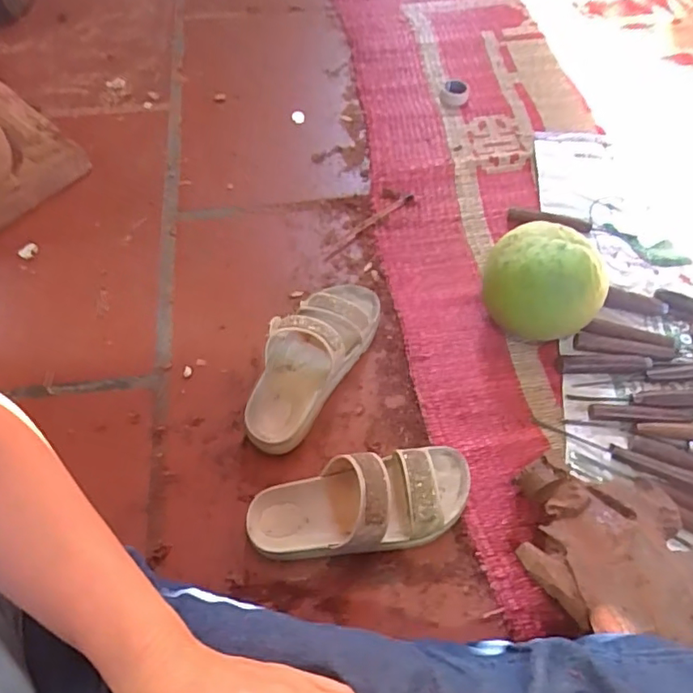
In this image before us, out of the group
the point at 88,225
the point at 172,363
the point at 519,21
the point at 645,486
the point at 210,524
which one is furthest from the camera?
the point at 519,21

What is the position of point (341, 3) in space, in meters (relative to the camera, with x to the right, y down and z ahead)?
(-0.011, -0.702, 1.146)

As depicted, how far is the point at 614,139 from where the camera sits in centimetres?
83.7

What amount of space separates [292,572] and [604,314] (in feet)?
1.522

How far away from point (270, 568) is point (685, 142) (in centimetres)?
83.6

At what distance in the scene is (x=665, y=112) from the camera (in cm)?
88.5

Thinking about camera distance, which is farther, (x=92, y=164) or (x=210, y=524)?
(x=92, y=164)

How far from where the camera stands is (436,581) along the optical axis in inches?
21.78

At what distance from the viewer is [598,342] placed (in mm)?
662

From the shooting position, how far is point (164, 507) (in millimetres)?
588

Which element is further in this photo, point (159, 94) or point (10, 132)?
point (159, 94)

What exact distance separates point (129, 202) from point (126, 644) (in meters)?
0.658

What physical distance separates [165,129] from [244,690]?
829 millimetres

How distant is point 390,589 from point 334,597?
0.055 metres

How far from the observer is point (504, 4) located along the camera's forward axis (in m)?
1.003

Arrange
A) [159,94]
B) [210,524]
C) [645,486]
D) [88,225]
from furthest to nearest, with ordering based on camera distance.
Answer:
1. [159,94]
2. [88,225]
3. [210,524]
4. [645,486]

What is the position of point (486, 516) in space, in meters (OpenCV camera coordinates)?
(0.145, 0.176, 0.580)

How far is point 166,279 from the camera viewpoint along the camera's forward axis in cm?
74.4

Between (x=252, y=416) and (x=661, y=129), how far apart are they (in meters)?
0.764

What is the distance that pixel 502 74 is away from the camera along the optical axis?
959mm

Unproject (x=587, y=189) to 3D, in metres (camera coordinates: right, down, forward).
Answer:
(0.340, -0.222, 0.790)

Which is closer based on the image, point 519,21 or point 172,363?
point 172,363

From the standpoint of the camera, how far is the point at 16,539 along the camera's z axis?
315 mm
